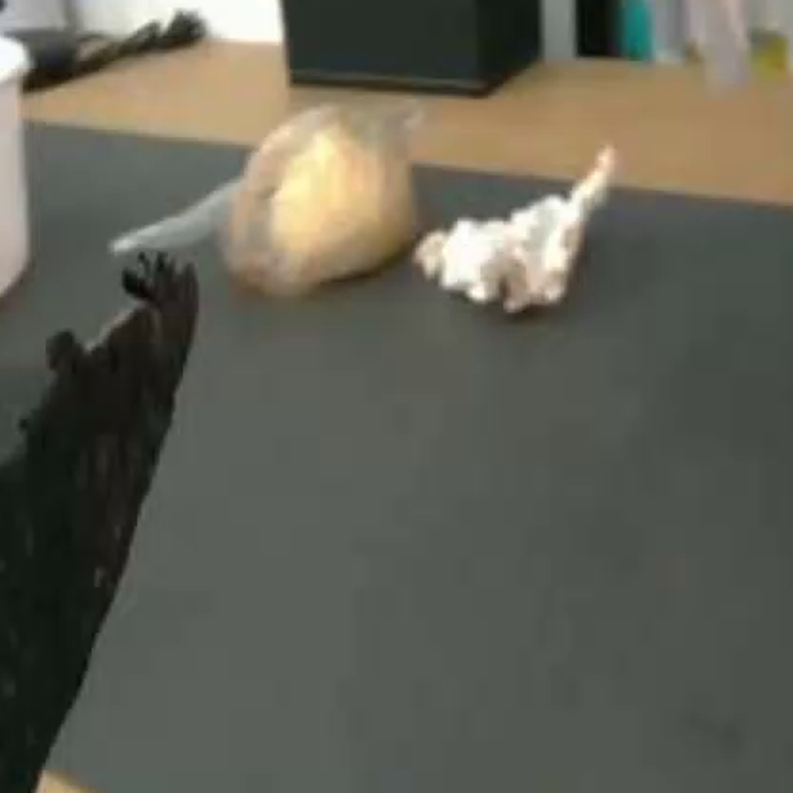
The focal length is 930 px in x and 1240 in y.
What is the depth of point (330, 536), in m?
0.338
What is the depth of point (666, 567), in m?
0.313
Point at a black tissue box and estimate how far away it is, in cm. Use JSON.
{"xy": [437, 8], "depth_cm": 75.6}
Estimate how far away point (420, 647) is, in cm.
29.4
